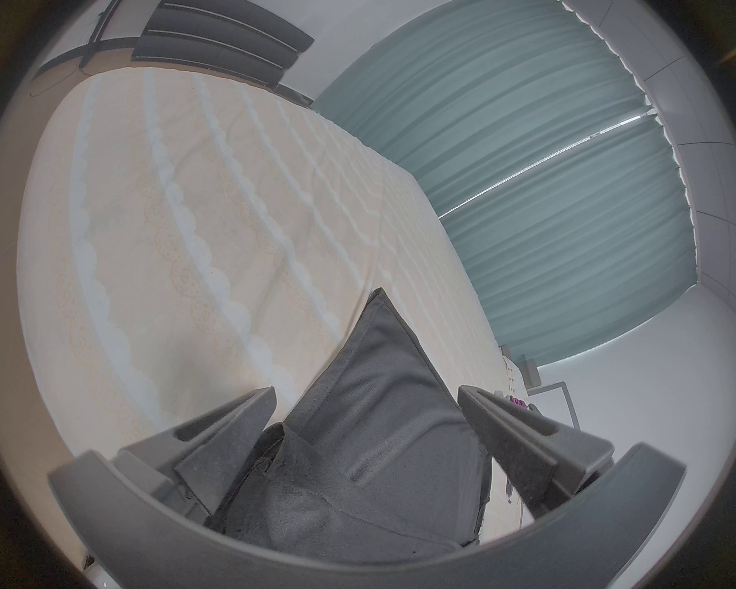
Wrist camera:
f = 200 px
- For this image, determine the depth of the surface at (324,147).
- Approximately 337 millimeters.
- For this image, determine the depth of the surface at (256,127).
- Approximately 205 millimeters.
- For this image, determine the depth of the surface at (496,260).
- Approximately 1403 millimeters.
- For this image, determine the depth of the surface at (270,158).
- Approximately 211 millimeters.
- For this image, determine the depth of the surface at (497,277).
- Approximately 1451 millimeters.
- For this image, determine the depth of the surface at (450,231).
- Approximately 1467 millimeters.
